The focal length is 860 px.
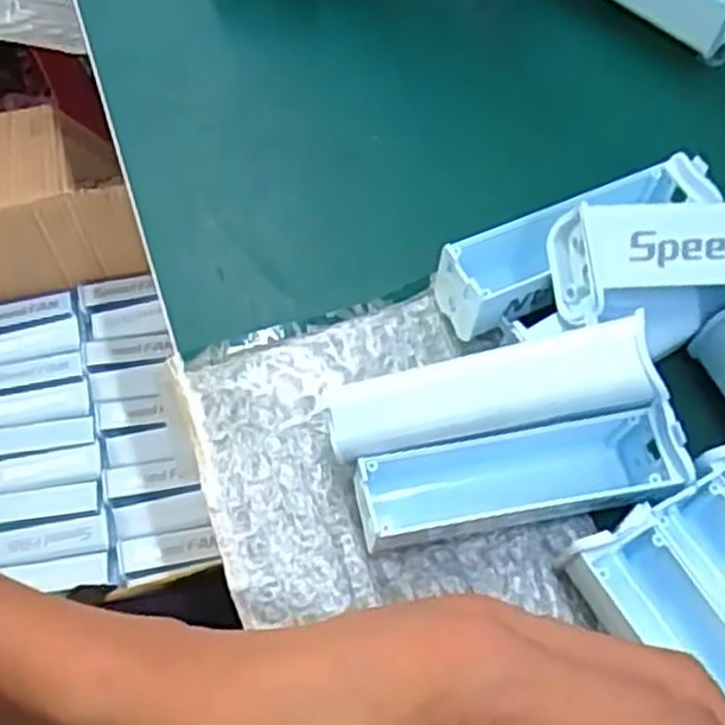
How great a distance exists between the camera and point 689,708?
0.650ft

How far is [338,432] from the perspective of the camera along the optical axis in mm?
273

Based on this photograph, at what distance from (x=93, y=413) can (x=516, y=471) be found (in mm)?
570

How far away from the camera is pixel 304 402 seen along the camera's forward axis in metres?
0.311

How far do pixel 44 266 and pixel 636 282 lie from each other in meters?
0.656

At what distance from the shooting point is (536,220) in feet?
1.036

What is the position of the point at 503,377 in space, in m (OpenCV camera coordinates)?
(0.043, 0.005, 0.267)

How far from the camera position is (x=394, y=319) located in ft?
1.069

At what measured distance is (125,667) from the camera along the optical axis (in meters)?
0.234

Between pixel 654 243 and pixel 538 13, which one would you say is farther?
pixel 538 13

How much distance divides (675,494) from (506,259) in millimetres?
105

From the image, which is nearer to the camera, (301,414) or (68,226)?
(301,414)

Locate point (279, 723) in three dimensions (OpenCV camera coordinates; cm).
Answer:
(-2.0, 8.8, 20.7)

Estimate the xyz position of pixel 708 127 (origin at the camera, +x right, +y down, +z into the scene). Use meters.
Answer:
(0.194, -0.133, 0.505)

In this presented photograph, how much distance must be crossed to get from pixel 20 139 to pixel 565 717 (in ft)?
2.640

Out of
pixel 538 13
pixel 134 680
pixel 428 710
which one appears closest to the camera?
pixel 428 710

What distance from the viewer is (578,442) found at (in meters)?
0.300

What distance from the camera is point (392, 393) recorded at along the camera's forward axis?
0.897 ft

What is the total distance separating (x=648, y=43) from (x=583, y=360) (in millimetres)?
277

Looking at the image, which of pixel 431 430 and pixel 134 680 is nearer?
pixel 134 680

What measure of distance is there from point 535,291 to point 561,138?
262 millimetres

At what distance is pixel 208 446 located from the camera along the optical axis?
305 millimetres

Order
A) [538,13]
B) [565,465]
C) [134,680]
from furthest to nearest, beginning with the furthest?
1. [538,13]
2. [565,465]
3. [134,680]
